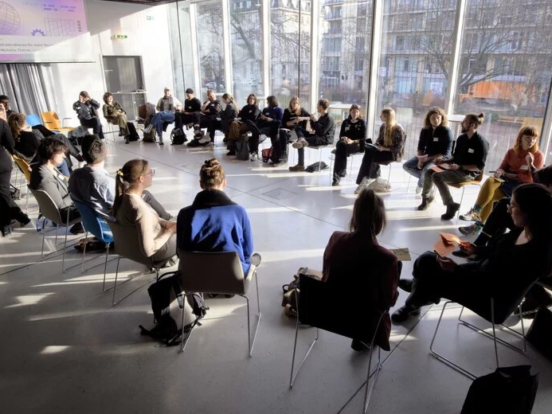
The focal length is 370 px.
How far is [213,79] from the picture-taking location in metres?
10.3

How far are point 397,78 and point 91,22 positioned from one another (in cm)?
828

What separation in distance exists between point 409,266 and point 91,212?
2.76 m

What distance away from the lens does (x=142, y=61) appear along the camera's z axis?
429 inches

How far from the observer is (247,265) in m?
2.55

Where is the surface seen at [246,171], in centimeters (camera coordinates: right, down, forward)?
(-49, -63, 644)

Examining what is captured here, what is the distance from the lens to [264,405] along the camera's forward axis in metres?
2.18

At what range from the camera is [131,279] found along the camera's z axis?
3.41m

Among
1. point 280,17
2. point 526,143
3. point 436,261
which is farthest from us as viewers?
point 280,17

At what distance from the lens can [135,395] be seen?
230 cm

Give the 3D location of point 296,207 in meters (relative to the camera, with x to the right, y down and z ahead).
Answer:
(0.28, -0.01, 4.83)

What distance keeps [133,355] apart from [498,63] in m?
5.75

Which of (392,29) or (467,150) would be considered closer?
(467,150)

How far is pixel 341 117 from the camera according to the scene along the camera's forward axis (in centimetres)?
716

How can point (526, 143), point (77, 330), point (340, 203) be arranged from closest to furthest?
point (77, 330), point (526, 143), point (340, 203)

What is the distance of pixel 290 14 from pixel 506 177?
5925 mm

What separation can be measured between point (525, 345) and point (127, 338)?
2.67 m

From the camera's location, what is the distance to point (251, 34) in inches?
344

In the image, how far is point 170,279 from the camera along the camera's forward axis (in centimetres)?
269

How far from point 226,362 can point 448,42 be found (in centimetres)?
557

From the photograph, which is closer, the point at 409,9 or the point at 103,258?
the point at 103,258

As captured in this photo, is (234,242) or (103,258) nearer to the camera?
(234,242)

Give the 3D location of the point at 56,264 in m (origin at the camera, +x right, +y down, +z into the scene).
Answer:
(-2.03, 0.52, 3.71)
